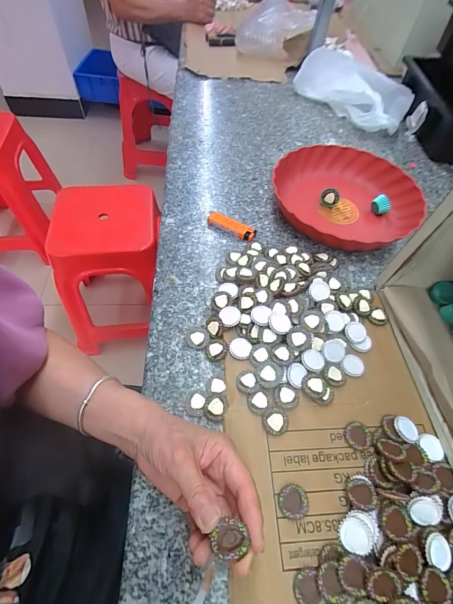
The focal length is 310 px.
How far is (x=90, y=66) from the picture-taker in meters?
1.877

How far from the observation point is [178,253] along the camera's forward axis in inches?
18.53

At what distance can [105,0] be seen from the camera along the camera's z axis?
1.081m

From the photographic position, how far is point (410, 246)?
36.9 cm

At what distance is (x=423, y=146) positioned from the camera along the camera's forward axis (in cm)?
66.4

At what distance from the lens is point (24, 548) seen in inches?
10.81

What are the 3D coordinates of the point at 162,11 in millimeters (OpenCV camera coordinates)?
(-209, -951, 1009)

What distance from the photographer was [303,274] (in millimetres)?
426

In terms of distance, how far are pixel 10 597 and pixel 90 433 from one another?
0.130 meters

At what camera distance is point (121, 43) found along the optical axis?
3.944ft

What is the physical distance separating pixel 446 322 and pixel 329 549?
31.3cm

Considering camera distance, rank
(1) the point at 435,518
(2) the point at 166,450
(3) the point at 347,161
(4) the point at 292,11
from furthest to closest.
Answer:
1. (4) the point at 292,11
2. (3) the point at 347,161
3. (1) the point at 435,518
4. (2) the point at 166,450

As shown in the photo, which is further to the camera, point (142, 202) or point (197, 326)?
point (142, 202)

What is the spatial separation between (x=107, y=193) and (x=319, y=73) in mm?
639

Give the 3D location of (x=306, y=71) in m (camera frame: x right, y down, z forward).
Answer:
(0.190, -0.551, 0.737)

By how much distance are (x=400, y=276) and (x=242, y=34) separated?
0.854 meters

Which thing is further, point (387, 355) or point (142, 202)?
point (142, 202)

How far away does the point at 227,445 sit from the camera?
0.264m

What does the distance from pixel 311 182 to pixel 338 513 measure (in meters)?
0.506

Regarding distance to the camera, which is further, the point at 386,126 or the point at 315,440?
the point at 386,126

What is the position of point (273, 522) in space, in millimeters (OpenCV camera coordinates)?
(44, 204, 285)

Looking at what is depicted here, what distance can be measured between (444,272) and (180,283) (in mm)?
355

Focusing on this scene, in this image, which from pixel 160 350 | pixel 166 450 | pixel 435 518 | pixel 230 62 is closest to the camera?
pixel 166 450
